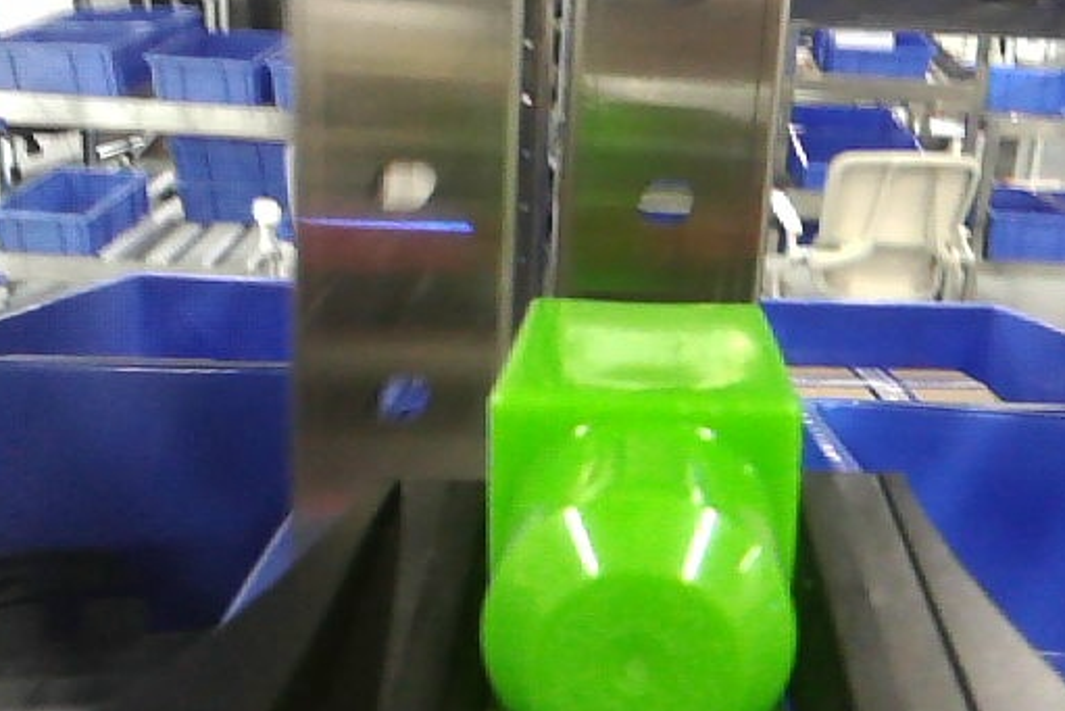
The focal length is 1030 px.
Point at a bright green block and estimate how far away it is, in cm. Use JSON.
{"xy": [640, 549], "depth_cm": 9.3}
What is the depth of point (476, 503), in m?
0.114
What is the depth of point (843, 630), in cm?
9.0
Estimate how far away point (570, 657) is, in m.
0.094
